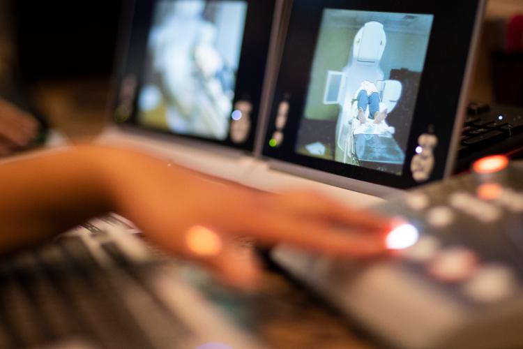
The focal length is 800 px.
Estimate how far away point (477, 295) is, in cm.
34.6
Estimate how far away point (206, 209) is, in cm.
41.2
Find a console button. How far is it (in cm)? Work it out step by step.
Pixel: (491, 284)
Endpoints: (462, 291), (515, 278)
Span in pixels = sqrt((515 - 462)^2 + (291 - 278)^2) = 55 px
True span ≈ 2.4 cm
Depth = focal length * true span / span in pixels = 800 * 2.4 / 55 = 34.9 cm
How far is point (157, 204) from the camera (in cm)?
41.7
